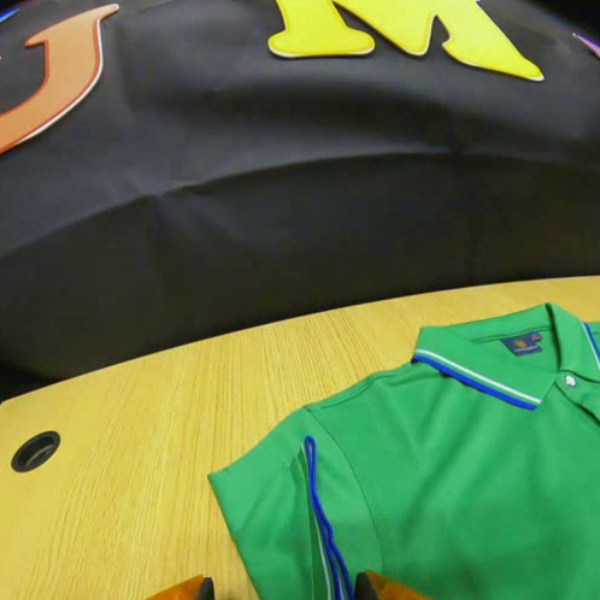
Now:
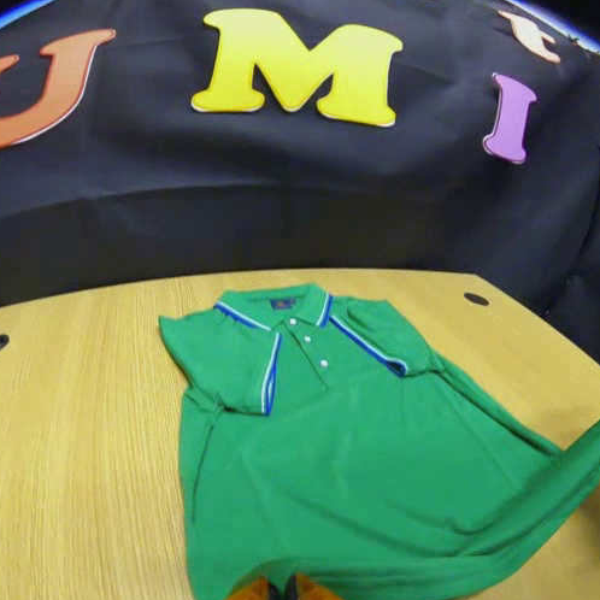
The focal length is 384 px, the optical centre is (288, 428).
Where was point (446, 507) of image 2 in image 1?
out of view
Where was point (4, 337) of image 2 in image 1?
[53, 437]
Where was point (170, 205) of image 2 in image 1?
[289, 194]
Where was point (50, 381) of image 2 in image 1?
[103, 543]
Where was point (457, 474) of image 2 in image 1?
out of view
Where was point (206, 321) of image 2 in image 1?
[411, 392]
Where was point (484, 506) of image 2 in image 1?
out of view
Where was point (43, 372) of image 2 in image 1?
[95, 518]
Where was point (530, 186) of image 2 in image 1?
out of view
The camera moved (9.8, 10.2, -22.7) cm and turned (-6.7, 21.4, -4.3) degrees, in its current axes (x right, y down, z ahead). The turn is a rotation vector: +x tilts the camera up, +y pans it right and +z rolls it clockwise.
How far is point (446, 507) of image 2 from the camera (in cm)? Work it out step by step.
Same point in image 1: out of view, so can't triangulate
Depth: about 29.0 cm
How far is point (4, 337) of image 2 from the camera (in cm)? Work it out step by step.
Same point in image 1: (53, 437)
Lens distortion: too large to triangulate
Depth: about 43.0 cm
